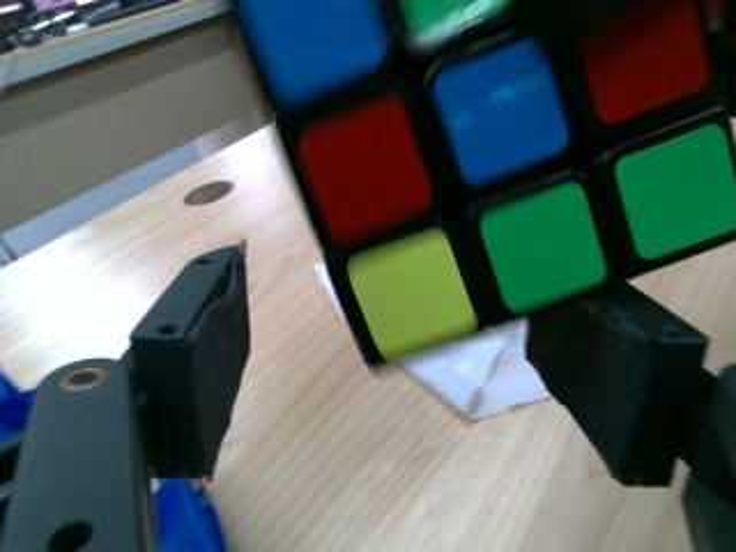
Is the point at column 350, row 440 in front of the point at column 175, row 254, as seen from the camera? yes
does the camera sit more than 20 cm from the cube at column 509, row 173 no
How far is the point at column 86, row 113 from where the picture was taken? 142.3 cm
